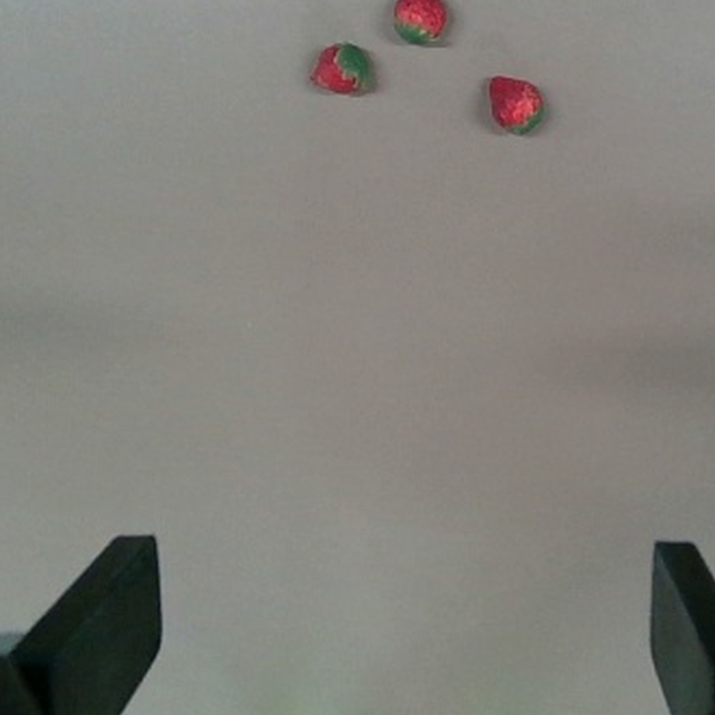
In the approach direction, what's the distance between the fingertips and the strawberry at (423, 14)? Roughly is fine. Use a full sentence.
To be level with the strawberry at (423, 14), the gripper must still advance 14 inches.
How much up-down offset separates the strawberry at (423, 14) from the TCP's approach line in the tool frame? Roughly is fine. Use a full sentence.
The gripper's vertical error to the strawberry at (423, 14), expressed in its own frame, is 6 inches up.
